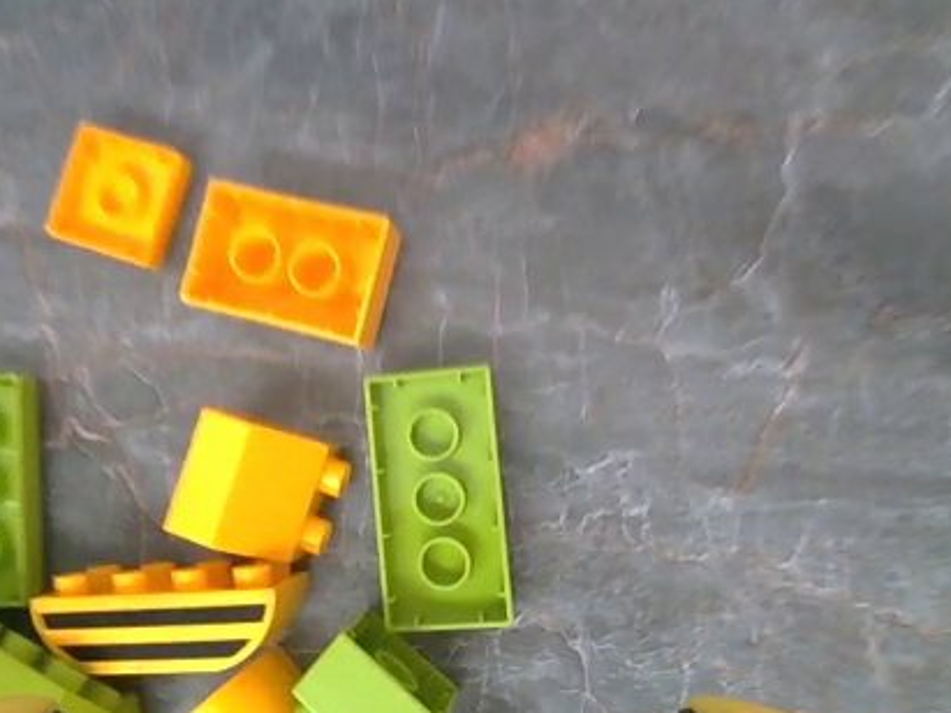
Starting from the two-stud orange plate located at x=290, y=262, which way in the image do you go to reach the orange block located at x=253, y=487: up or down?
down
is the two-stud orange plate located at x=290, y=262 too wide for a gripper opening of 18 mm?
yes
Horizontally in the image, is the small square orange plate located at x=119, y=193 on the left or the right of the two-stud orange plate located at x=290, y=262?
left
Where the small square orange plate located at x=119, y=193 currently is, that's where the orange block located at x=253, y=487 should go; what's the move in the camera's left/right, up/down and forward/back directions?
left by 41 mm, up by 78 mm, forward by 31 mm
